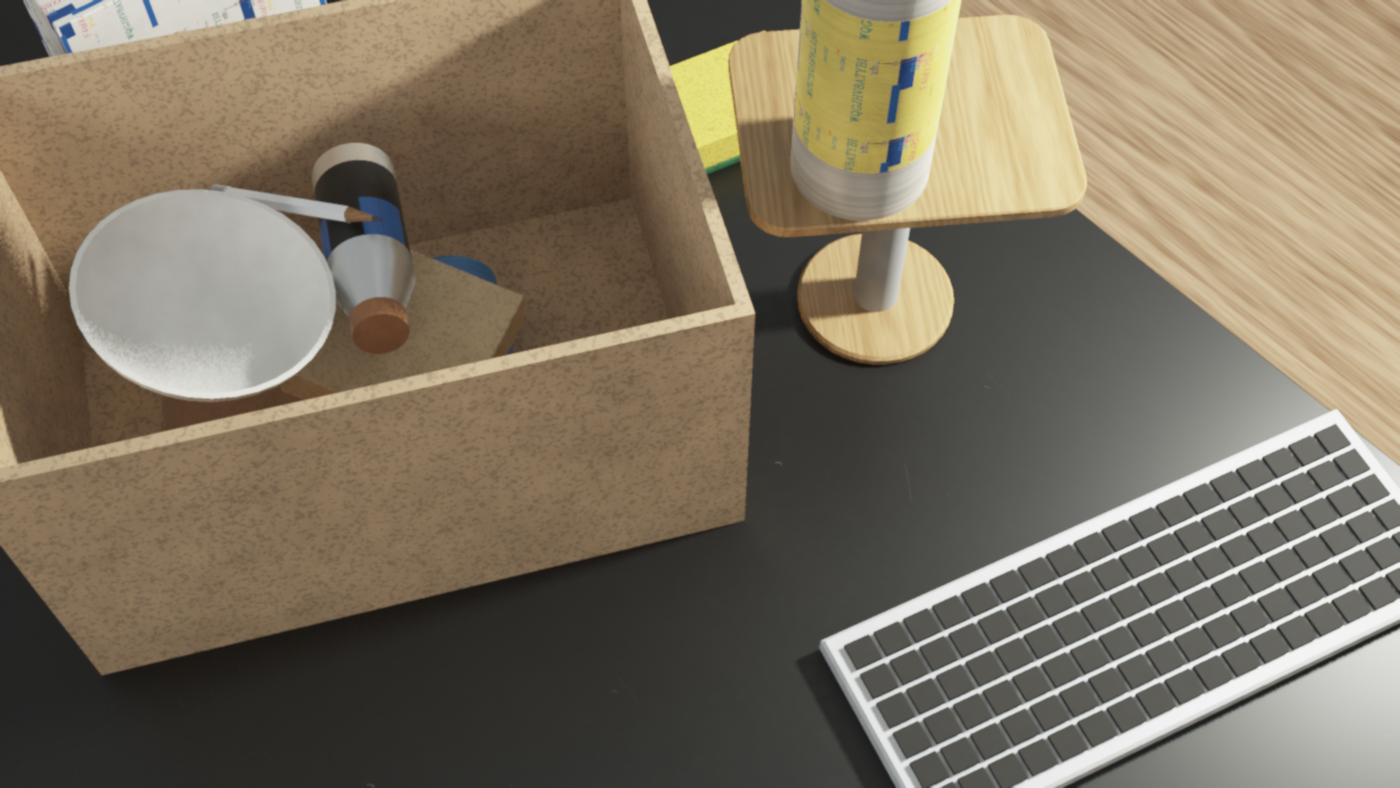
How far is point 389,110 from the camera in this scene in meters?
1.01

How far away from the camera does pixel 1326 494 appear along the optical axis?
1.01m

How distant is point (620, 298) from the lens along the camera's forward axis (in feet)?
3.62

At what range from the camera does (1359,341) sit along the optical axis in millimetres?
1860

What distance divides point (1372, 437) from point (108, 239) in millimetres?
1367

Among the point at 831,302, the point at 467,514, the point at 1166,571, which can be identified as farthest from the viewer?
the point at 831,302

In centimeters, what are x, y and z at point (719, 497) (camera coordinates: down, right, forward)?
(6.0, 1.1, 98.7)

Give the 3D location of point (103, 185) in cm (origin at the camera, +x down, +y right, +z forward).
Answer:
(-12.3, -35.1, 100.3)

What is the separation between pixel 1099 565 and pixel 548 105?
431mm

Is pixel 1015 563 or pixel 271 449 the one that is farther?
pixel 1015 563

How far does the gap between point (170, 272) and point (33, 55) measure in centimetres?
39.2

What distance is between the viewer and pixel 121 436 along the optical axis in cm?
104.8

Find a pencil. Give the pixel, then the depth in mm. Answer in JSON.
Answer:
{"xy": [301, 205], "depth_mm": 931}

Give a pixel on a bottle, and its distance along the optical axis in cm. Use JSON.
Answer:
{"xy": [366, 246], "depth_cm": 91.2}

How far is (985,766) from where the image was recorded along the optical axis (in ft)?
3.04

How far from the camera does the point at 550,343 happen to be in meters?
1.08

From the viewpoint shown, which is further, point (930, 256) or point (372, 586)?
point (930, 256)

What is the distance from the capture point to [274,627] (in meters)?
0.98

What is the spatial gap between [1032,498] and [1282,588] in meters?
0.15
